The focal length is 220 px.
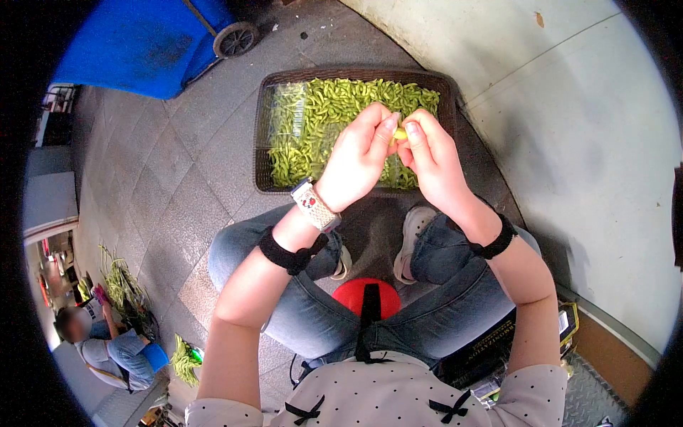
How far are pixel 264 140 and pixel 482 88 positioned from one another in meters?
0.701

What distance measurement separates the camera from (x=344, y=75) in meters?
0.580

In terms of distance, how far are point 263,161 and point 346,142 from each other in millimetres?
535

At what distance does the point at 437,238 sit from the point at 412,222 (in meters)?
0.130

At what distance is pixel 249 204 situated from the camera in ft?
2.383

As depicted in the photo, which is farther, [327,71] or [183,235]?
[183,235]

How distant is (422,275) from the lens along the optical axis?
1.840 ft

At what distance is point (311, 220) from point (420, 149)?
128 mm

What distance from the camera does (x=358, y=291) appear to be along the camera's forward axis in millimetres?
717

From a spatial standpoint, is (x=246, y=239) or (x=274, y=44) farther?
(x=274, y=44)

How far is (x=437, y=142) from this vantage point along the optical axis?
0.625 ft

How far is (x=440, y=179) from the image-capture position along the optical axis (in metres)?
0.200

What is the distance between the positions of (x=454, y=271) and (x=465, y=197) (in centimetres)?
23.2

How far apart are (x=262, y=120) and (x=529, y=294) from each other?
2.560 ft

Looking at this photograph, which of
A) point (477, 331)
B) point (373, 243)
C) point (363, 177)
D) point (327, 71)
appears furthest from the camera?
point (373, 243)

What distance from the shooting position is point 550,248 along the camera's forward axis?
64.6cm

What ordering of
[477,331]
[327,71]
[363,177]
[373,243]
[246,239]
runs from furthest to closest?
[373,243]
[327,71]
[477,331]
[246,239]
[363,177]

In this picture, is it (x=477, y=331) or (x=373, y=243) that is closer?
(x=477, y=331)

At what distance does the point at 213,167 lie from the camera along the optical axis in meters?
0.708

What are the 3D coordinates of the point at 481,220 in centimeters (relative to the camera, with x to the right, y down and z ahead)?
(13.8, 0.2, 21.6)

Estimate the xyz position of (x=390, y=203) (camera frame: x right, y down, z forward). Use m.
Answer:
(0.107, -0.048, 0.713)

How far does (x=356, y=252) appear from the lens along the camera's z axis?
75.0cm

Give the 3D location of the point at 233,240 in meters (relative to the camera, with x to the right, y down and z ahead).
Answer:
(-0.172, 0.031, 0.269)
